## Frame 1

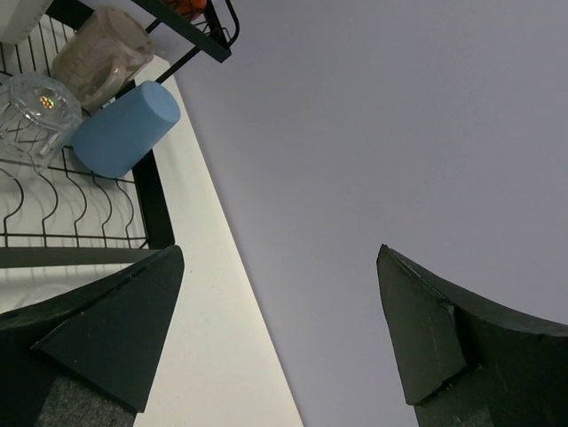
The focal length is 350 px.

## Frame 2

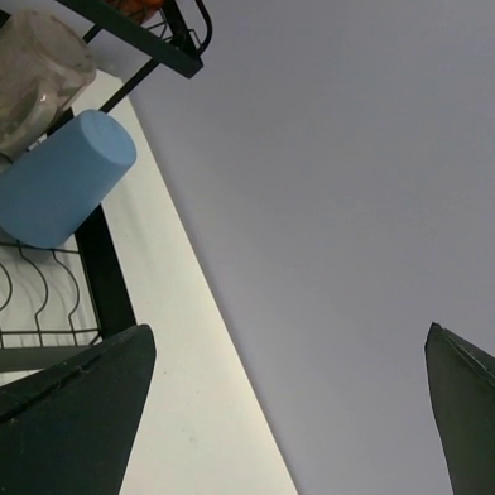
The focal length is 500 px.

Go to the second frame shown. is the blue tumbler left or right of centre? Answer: Left
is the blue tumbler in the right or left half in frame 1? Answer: Left
